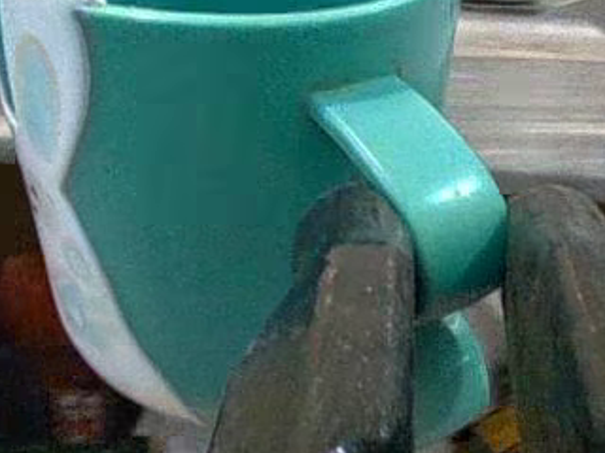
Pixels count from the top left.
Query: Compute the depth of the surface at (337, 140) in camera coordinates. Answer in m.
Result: Roughly 0.10 metres from the viewpoint.
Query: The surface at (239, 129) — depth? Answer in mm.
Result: Approximately 102 millimetres.
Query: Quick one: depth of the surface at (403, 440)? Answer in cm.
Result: I'd estimate 6 centimetres.
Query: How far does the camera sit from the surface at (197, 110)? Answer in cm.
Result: The camera is 10 centimetres from the surface at (197, 110).
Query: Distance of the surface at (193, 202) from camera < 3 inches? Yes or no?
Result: no
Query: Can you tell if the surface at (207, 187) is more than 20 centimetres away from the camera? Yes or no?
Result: no
